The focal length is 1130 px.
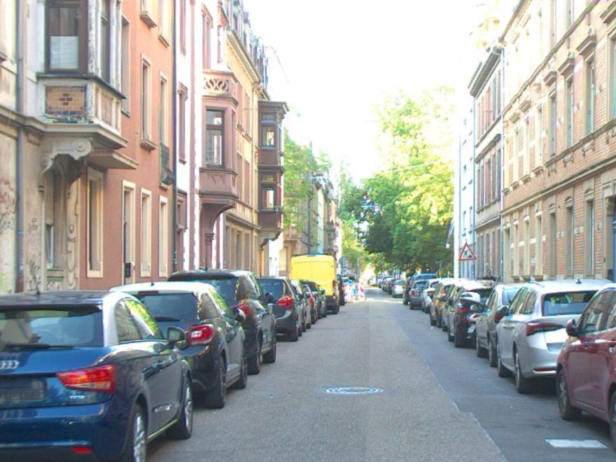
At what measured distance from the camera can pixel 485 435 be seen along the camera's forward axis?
10.7m

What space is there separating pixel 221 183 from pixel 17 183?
69.3ft

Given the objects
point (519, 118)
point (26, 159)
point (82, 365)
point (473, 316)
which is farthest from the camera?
point (519, 118)

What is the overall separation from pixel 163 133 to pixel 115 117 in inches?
466

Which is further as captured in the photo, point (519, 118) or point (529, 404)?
point (519, 118)

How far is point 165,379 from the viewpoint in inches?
372

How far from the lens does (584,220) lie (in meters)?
30.9

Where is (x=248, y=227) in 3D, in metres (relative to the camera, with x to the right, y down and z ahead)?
(-2.96, -0.13, 57.41)

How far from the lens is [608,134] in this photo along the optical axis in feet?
90.9

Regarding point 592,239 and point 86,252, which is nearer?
point 86,252

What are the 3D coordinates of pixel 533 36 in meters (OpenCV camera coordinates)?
(8.28, -6.85, 41.33)

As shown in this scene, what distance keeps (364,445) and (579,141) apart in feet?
76.6

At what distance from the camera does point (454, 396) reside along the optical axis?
14.3 metres

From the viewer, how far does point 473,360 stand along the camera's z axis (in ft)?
68.8

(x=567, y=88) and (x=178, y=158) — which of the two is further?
(x=178, y=158)

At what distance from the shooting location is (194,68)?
129ft

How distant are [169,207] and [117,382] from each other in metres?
26.7

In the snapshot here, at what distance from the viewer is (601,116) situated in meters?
28.8

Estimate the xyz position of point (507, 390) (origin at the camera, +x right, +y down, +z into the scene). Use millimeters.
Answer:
(2702, 2068, 15160)

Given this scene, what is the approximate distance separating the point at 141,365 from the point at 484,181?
5191cm

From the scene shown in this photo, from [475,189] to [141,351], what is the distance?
5538 centimetres

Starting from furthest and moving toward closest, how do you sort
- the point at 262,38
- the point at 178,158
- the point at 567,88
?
1. the point at 262,38
2. the point at 178,158
3. the point at 567,88

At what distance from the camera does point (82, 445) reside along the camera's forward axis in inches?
315
